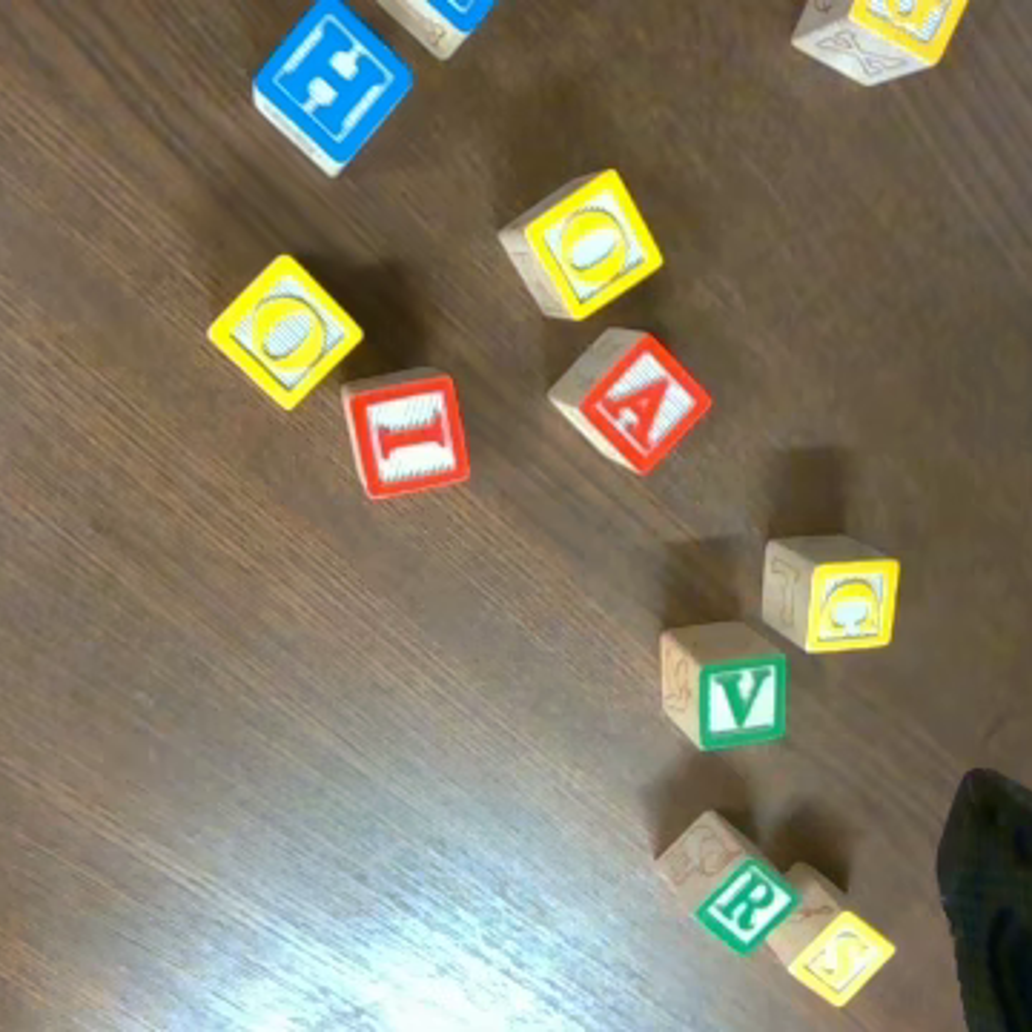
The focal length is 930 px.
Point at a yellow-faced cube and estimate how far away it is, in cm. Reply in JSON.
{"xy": [288, 333], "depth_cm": 24.8}
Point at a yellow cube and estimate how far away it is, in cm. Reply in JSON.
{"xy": [847, 956], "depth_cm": 33.0}
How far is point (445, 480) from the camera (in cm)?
26.5
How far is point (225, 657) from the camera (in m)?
0.299
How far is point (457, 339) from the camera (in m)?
0.286
